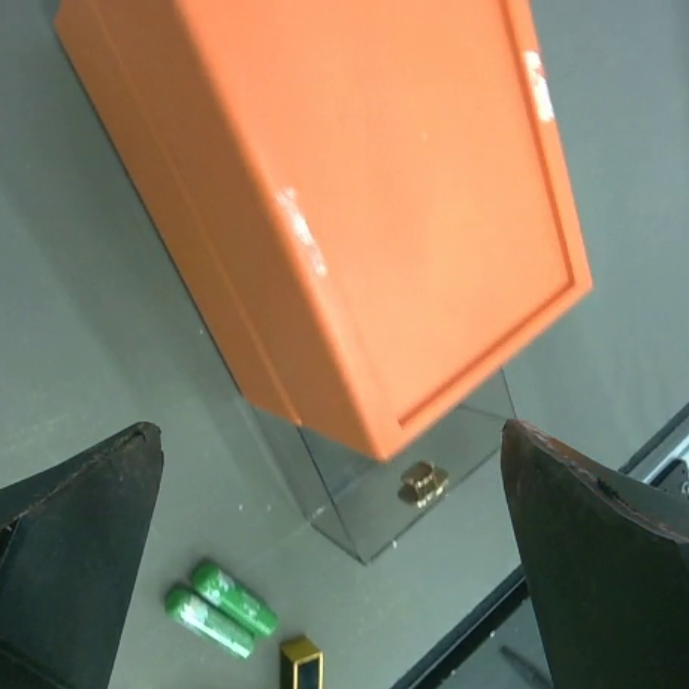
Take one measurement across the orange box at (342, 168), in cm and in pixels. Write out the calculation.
Actual span ≈ 21.2 cm
Edges: (172, 256), (542, 67)
Span in the image = √((542 - 172)² + (256 - 67)²) = 415 px
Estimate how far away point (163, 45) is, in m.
0.215
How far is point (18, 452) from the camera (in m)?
0.314
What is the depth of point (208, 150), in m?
0.230
